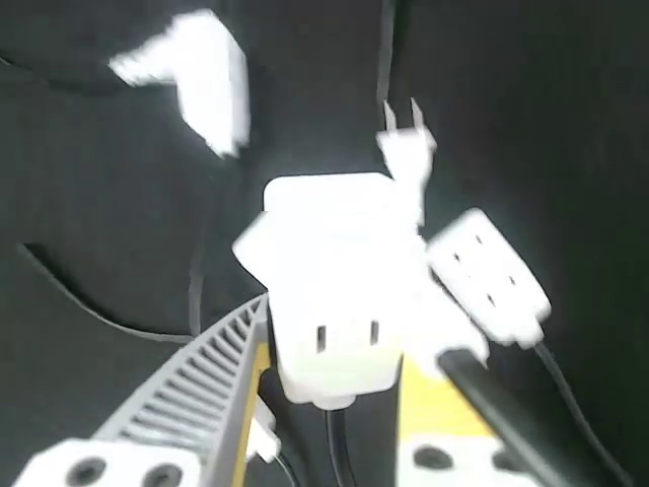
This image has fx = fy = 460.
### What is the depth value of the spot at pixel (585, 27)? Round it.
22 cm

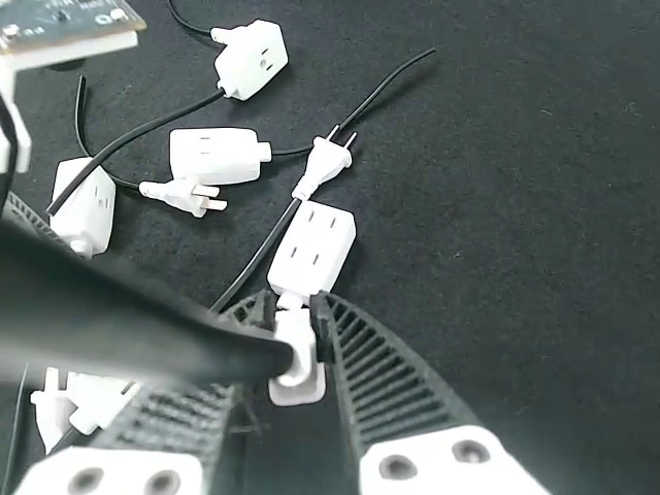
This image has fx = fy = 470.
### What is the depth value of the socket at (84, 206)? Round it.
25 cm

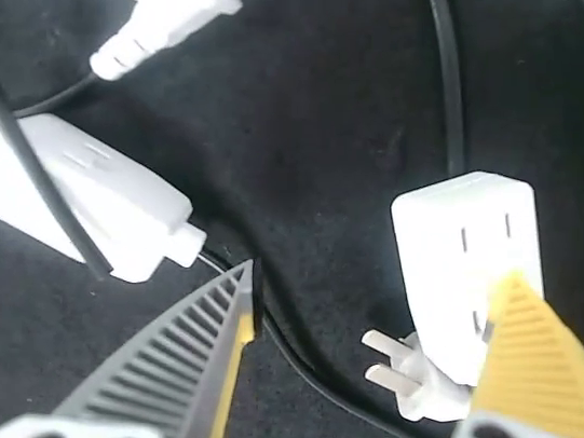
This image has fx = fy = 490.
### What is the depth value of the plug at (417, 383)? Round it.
14 cm

